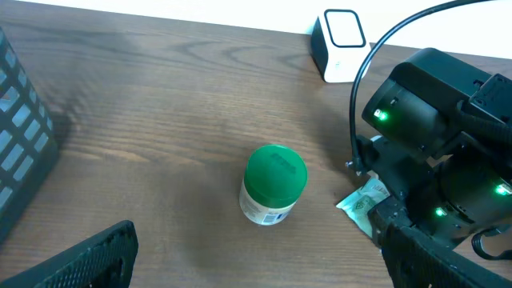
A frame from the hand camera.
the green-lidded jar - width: 6.1 centimeters
